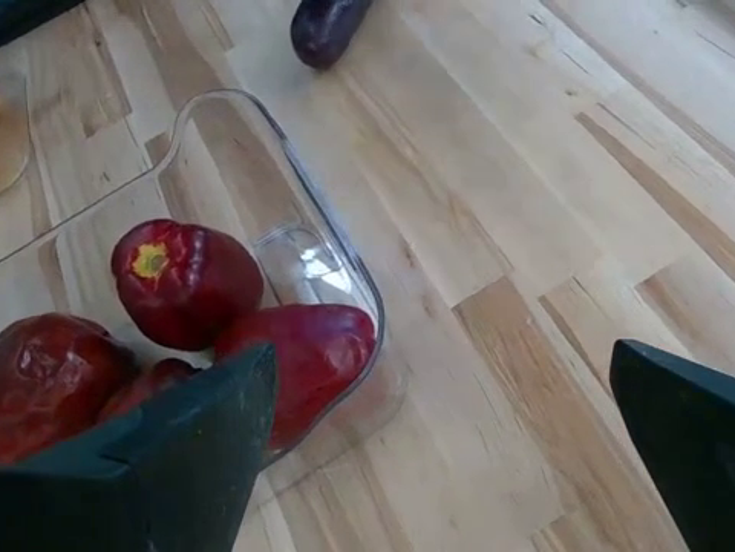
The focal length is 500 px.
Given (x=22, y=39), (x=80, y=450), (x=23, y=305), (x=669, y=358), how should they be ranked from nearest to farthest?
(x=80, y=450) → (x=669, y=358) → (x=23, y=305) → (x=22, y=39)

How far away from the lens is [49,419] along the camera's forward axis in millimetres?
252

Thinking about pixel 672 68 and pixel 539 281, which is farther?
pixel 672 68

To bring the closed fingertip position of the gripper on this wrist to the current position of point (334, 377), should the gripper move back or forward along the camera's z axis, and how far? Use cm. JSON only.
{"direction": "forward", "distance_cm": 11.8}

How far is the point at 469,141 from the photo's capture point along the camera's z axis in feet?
1.065

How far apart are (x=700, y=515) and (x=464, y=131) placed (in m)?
0.287

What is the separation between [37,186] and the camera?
418mm

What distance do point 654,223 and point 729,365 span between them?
0.085 m

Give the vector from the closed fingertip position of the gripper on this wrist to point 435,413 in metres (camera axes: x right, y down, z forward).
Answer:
(0.017, 0.054, 0.154)

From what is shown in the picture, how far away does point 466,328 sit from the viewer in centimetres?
27.5

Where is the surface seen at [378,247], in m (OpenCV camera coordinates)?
(0.008, -0.017, 0.311)

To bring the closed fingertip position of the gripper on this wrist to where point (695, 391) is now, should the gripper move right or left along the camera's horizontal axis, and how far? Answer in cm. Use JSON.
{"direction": "right", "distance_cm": 3.4}

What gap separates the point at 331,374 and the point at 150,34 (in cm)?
39.5

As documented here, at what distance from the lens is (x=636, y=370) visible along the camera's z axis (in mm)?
93

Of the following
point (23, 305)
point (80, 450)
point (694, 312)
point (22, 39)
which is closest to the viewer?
point (80, 450)

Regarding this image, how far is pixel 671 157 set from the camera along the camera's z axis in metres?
0.282

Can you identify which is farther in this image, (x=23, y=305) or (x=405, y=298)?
(x=23, y=305)

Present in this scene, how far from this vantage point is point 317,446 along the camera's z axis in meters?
0.272

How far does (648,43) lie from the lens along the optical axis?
31.8cm

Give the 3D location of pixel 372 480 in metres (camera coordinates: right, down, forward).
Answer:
(0.003, 0.106, 0.257)

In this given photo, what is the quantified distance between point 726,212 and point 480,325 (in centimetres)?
15.1

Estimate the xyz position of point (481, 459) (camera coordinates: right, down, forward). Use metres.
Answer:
(0.058, 0.093, 0.246)

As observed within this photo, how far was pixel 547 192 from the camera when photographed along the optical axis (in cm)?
29.5

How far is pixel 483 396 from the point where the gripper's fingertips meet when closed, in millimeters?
162

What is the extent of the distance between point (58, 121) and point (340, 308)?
350mm

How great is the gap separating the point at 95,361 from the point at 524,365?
0.730 ft

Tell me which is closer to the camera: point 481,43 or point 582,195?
point 582,195
